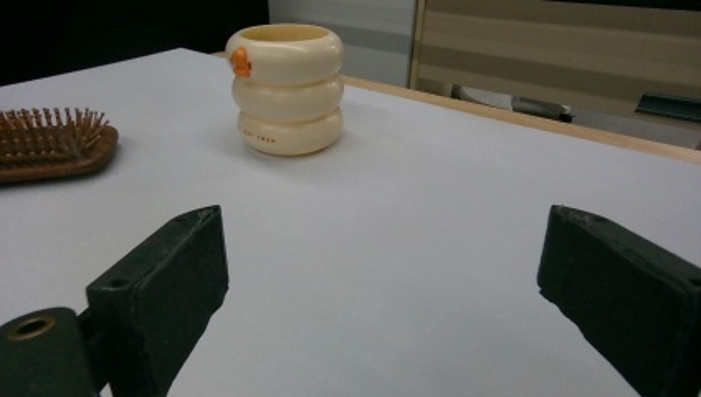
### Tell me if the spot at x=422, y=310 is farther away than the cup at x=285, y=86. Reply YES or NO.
NO.

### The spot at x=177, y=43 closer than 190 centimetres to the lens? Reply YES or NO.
YES.

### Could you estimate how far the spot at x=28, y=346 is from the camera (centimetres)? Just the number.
5.3

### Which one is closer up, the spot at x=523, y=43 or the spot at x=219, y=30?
spot at x=523, y=43

